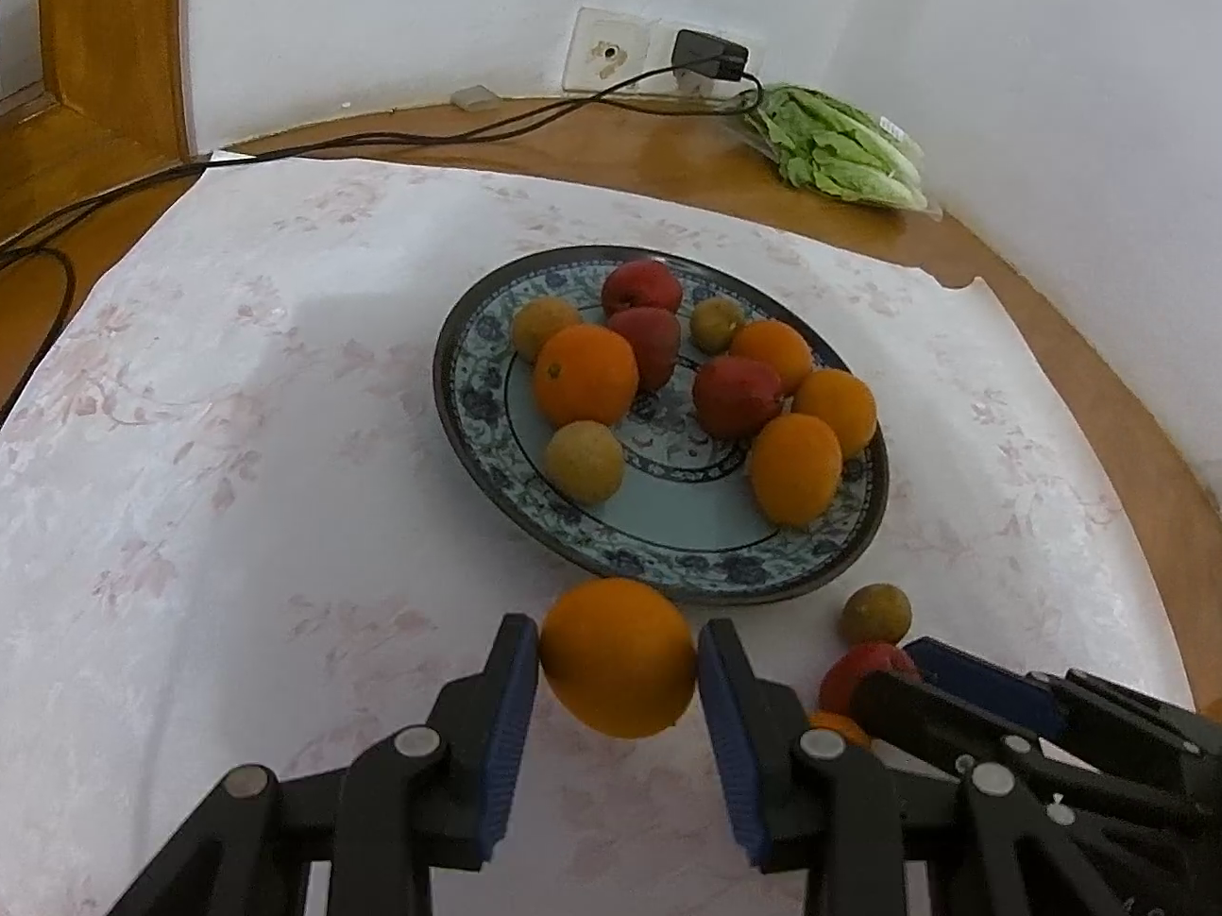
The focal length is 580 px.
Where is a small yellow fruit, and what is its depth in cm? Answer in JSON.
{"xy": [586, 463], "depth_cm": 17.0}
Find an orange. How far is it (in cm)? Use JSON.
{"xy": [618, 646], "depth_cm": 11.4}
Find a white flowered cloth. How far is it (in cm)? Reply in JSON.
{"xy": [224, 544], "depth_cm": 14.6}
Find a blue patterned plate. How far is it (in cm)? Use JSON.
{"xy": [681, 526], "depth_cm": 18.7}
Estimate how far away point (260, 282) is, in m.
0.22
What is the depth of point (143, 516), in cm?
14.1
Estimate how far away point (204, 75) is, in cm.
24.7
